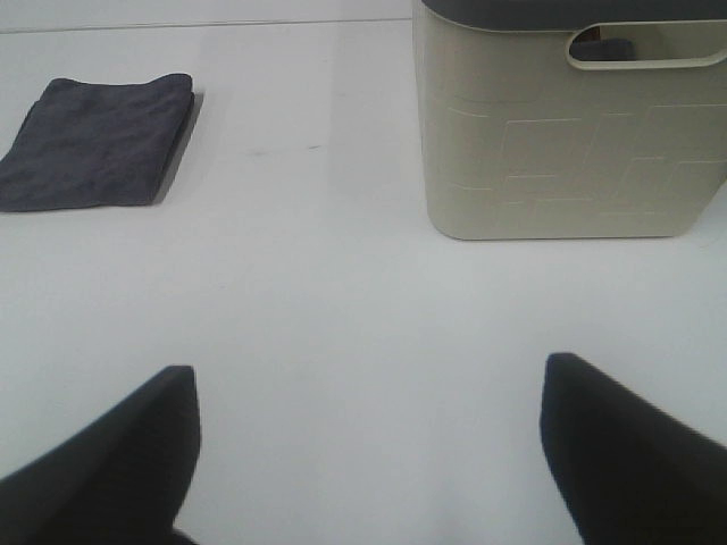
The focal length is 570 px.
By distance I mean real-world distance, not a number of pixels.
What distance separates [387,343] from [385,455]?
0.268 ft

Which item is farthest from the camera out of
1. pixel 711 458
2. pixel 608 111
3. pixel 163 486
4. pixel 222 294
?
pixel 222 294

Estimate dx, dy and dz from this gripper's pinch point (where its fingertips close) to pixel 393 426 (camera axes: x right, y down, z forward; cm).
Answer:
(1.9, 8.3, 25.4)

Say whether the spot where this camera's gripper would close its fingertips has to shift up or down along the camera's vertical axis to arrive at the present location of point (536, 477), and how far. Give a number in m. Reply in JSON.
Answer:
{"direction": "down", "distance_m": 0.106}

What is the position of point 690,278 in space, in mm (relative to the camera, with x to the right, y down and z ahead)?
(250, 20, 441)

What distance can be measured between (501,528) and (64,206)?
1.432 feet

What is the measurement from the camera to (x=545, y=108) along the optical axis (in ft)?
1.18

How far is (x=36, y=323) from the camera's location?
0.44 metres

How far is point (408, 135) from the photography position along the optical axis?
566 millimetres

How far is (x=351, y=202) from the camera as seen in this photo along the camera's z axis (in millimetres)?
510

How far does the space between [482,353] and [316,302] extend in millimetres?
131

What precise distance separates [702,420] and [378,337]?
0.711 feet

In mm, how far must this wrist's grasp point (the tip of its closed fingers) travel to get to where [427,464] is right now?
261

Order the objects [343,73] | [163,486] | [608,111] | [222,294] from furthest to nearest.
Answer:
[343,73]
[222,294]
[608,111]
[163,486]

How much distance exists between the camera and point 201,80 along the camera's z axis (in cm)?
64.5

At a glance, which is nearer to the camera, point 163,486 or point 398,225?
point 163,486

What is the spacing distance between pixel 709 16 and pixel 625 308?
20.6cm

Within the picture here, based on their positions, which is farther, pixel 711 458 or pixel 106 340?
pixel 106 340

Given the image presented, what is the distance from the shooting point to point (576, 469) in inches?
4.13

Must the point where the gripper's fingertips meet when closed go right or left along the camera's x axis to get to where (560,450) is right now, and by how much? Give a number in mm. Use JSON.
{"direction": "right", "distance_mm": 38}

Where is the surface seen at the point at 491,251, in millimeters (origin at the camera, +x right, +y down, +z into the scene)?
(105, -1, 466)

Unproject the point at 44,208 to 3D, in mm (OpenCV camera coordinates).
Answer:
(-282, -40, 508)

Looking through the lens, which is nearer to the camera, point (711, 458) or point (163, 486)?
point (711, 458)

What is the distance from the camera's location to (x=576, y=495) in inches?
4.16

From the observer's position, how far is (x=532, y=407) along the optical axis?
1.242 ft

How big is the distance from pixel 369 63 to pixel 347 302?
333 millimetres

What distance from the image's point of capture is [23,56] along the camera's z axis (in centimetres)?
69.0
